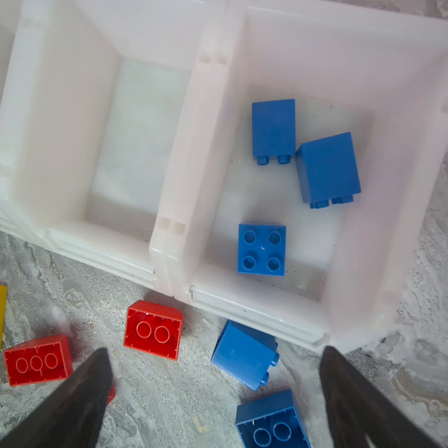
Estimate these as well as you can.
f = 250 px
For the blue lego at pixel (x=244, y=352) and the studded blue brick at pixel (x=274, y=114), which is farther from the gripper's fingertips?
=> The studded blue brick.
What horizontal direction, left or right, takes the blue lego at pixel (x=244, y=352) to the red lego at pixel (x=155, y=322) in this picture?
=> Left.
To reach the studded blue brick at pixel (x=274, y=114), which vertical direction in the picture must the red lego at pixel (x=155, y=322) travel?
=> Up.
